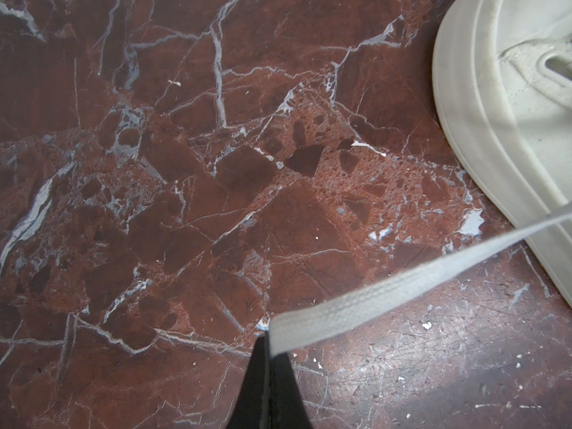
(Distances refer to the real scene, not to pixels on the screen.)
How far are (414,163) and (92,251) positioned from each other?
0.28 metres

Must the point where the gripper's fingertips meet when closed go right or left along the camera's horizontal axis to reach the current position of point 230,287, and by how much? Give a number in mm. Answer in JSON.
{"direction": "left", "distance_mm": 39}

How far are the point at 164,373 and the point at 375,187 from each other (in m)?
0.22

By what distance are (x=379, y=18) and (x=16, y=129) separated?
1.082 feet

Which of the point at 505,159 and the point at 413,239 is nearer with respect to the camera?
the point at 505,159

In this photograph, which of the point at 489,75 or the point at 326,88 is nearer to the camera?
the point at 489,75

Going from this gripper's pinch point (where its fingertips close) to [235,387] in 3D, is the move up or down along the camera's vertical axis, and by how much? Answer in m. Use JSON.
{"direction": "down", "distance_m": 0.081}

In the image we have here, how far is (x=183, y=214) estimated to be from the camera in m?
0.20

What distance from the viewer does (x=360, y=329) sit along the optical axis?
190 mm

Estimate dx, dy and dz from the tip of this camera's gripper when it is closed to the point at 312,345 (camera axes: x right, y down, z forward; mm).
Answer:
(27, 45, 98)

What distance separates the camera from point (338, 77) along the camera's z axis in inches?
7.66

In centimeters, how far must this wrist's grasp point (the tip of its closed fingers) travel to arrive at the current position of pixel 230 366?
12.5

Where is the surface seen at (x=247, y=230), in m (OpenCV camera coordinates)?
(-0.032, 0.012, 0.195)

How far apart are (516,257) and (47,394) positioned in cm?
39.8

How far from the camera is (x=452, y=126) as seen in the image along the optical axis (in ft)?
0.59

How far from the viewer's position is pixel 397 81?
7.60 inches

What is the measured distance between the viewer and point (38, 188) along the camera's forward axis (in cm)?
20.4

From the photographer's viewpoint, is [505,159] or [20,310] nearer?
[505,159]

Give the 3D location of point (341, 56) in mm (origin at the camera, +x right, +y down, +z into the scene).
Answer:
(44, -118, 195)

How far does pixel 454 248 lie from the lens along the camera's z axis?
0.619 feet

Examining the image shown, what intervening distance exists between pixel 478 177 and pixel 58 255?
0.34 meters

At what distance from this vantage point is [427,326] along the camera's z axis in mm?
188

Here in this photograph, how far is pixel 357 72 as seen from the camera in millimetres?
194

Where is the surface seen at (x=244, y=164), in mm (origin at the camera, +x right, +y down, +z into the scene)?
(-35, -38, 196)

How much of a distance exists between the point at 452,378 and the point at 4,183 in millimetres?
409
